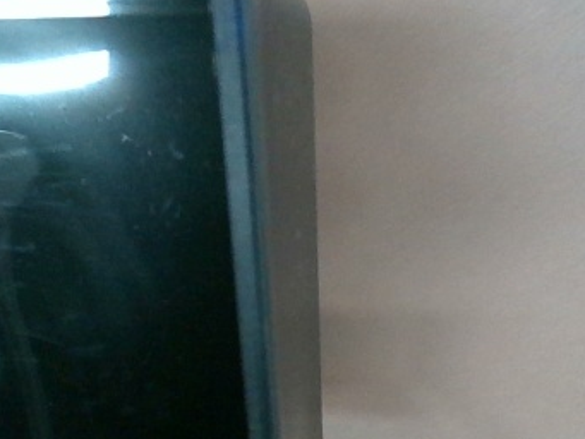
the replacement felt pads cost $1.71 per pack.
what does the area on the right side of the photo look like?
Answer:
it's a plain, pale pinkish-beige surface.
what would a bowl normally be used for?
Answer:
a bowl is normally used for holding food.
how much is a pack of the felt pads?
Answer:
$1.71 per pack
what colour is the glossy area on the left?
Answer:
very dark, almost black
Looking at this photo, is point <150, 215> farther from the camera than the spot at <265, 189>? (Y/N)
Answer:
Y
